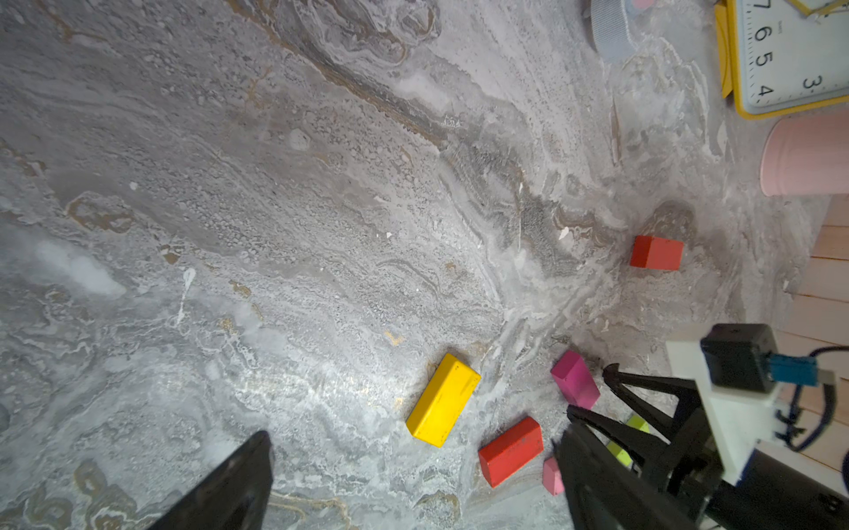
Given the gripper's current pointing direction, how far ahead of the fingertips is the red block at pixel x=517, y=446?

I'd say 10.4 centimetres.

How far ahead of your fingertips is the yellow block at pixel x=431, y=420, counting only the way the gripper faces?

Roughly 8.3 centimetres.

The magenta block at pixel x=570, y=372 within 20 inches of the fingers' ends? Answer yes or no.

Yes

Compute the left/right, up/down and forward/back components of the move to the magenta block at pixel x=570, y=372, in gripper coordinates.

Go 13.9 centimetres right, 11.0 centimetres down and 13.9 centimetres forward.

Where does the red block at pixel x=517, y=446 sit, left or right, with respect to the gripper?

Right!

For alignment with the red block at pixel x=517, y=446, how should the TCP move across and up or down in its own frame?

The alignment correction needed for the red block at pixel x=517, y=446 in the gripper frame is 8.7 centimetres right and 15.7 centimetres down.

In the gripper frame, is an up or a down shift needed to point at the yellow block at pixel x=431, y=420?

In the tool frame, the vertical direction toward the yellow block at pixel x=431, y=420 is down.

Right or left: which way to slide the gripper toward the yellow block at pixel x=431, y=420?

Right.

